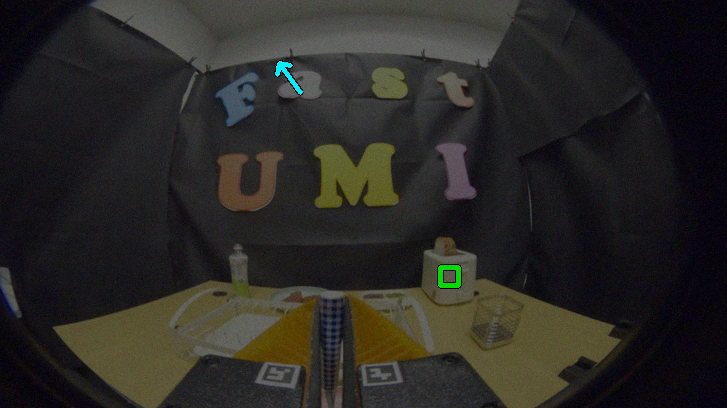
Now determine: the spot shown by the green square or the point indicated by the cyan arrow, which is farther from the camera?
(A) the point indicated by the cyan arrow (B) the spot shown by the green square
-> (A) the point indicated by the cyan arrow
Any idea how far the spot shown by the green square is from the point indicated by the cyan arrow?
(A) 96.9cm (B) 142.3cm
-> (B) 142.3cm
